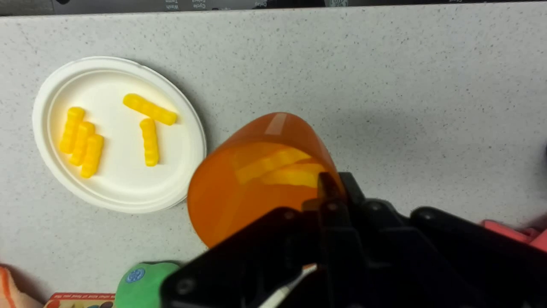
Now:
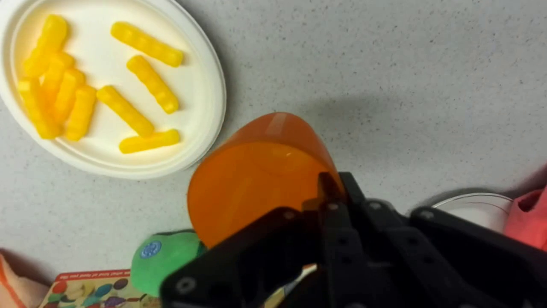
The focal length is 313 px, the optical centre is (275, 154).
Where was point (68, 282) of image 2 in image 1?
[61, 301]
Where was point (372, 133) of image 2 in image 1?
hidden
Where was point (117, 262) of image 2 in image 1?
[105, 285]
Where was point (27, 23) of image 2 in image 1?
[63, 91]
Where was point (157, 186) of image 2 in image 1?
[147, 220]
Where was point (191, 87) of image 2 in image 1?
[180, 143]
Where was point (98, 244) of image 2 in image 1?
[92, 268]
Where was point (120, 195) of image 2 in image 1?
[115, 226]
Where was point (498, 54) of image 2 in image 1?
[424, 132]
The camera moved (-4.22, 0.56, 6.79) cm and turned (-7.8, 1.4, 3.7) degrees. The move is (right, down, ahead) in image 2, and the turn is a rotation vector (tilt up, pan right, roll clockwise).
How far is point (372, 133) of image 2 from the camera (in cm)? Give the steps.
In image 1: hidden, so can't triangulate
Depth ≈ 30.3 cm
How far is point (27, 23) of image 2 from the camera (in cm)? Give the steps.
In image 1: (63, 91)
Lens distortion: small
With the camera's turn undone = (63, 91) rotated by (7.8, -1.4, -3.7) degrees = (39, 59)
Parallax in y = 59 - 23 = 36 px
Pixels from centre = 59 - 154 = -95 px
Depth = (focal length × move down - pixels from centre × move ahead) / parallax = (313 × 0.56 - (-95) × 6.79) / 36 = (175.28 - (-645.05)) / 36 = 820.33 / 36 = 22.8 cm
